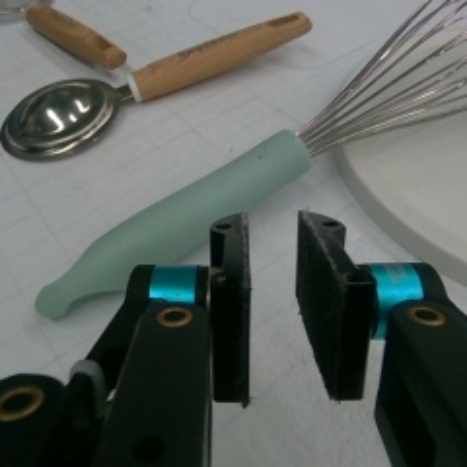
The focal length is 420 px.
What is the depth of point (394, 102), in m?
0.231
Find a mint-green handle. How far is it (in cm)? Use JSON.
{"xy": [164, 230], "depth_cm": 17.6}
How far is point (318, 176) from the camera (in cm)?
21.5
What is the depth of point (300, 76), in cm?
27.1
